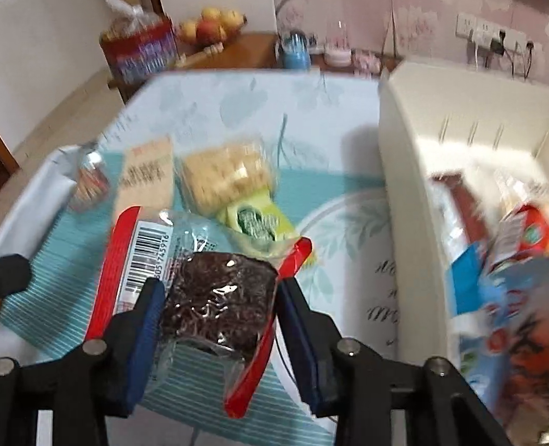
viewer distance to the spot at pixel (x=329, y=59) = 41.7 in.
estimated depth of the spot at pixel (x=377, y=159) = 11.7 in.
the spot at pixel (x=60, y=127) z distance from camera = 64.5 in.
